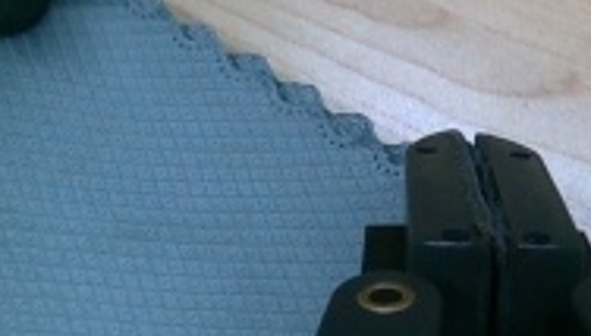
The cloth at column 61, row 296 appears at a camera distance of 12.8 cm.
In camera coordinates, the point at column 51, row 218 has a depth of 13.6 cm.
Relative to the camera, the point at column 224, row 92 sits at a depth of 14.6 cm.
Looking through the camera, the point at column 520, row 262 is about 7.3 cm away.
The point at column 7, row 193 lies at roughly 14.1 cm from the camera.
